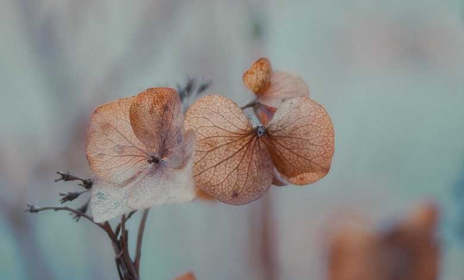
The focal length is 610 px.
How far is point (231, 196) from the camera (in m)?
0.12
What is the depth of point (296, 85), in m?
0.14
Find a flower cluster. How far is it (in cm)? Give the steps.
Pixel: (207, 144)
Opposite edges: (90, 164), (331, 124)
Size in the image = √((331 − 90)² + (164 − 124)²) = 244 px
True size ≈ 5.0 cm
Depth = focal length × true size / size in the image = 610 × 5.0 / 244 = 12.5 cm
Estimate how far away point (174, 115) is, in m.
0.12
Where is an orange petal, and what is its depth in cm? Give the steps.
Pixel: (228, 152)
Opposite edges: (204, 98), (249, 201)
Size in the image = √((249 − 204)² + (201 − 98)²) = 112 px
True size ≈ 2.3 cm
Depth = focal length × true size / size in the image = 610 × 2.3 / 112 = 12.5 cm
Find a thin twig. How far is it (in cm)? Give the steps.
Pixel: (61, 208)
Opposite edges: (27, 205), (112, 230)
Size in the image = √((112 − 27)² + (230 − 205)²) = 89 px
True size ≈ 1.8 cm
Depth = focal length × true size / size in the image = 610 × 1.8 / 89 = 12.3 cm
